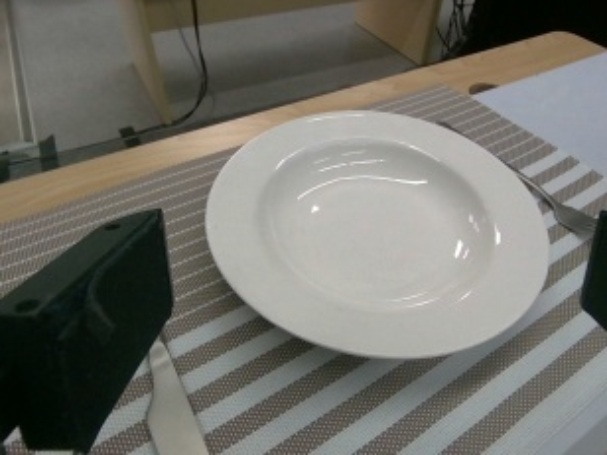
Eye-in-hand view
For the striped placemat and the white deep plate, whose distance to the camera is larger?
white deep plate

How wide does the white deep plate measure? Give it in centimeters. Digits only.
20.6

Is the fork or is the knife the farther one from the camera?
fork

